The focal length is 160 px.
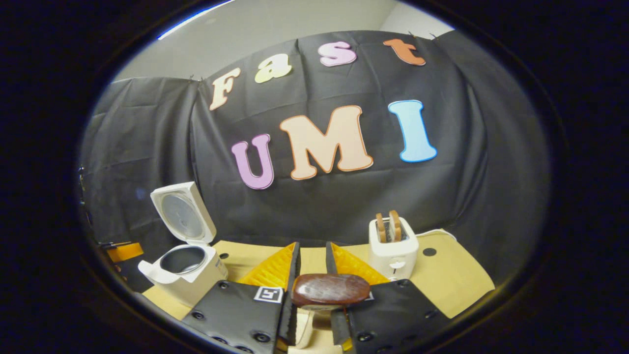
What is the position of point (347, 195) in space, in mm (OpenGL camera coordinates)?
(147, -70, -670)

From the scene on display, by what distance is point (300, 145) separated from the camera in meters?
0.688

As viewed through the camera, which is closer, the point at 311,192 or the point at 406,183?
the point at 406,183

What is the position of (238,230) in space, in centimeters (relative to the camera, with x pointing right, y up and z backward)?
(-46.2, -34.5, -84.7)

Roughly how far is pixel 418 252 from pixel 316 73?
1.024 m

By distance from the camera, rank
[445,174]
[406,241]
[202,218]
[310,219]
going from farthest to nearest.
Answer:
[310,219]
[445,174]
[202,218]
[406,241]

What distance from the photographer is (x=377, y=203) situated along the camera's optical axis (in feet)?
2.072

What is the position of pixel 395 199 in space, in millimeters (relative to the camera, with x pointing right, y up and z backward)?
(344, -89, -598)

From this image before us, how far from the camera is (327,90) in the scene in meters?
0.629

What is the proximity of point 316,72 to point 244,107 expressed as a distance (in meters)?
0.452

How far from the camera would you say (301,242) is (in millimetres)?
762

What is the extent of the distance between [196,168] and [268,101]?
675 mm

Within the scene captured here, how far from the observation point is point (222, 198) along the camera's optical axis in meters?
0.843

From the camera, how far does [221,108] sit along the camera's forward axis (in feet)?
2.567

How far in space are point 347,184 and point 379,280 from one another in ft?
1.992

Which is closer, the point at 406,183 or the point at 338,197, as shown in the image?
the point at 406,183

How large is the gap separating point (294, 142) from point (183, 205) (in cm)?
54.0

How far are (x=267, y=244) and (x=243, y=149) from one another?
61.8 cm

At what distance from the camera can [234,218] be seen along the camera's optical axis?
843mm

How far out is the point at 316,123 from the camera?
66.1 centimetres

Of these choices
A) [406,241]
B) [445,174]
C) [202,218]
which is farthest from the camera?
[445,174]

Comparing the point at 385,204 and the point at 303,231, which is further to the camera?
the point at 303,231

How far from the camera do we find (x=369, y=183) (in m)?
0.633
